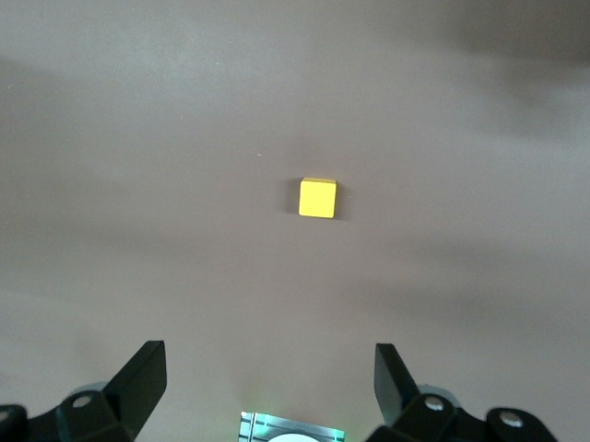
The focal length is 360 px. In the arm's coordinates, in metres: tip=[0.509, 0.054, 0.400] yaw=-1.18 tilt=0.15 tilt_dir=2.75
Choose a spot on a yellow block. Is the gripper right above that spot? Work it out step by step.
Yellow block: at (318, 191)
Where the gripper would land: (312, 209)
Error right in the picture ≈ 0.008 m
Error up in the picture ≈ 0.027 m
Picture right, in the arm's axes = (cos(yaw), sin(yaw)) = (cos(-1.18), sin(-1.18)) = (0.381, -0.925)
Picture up, in the arm's axes = (-sin(yaw), cos(yaw)) = (0.925, 0.381)
Move = error right · picture right + error up · picture up = 0.008 · (0.381, -0.925) + 0.027 · (0.925, 0.381) = (0.028, 0.003) m
Target = tip + move = (0.509, 0.054) + (0.028, 0.003) = (0.537, 0.057) m
Distance to move = √(0.028² + 0.003²) = 0.028 m
Lined up (within 0.02 m)? 0.028 ≥ 0.02, so no
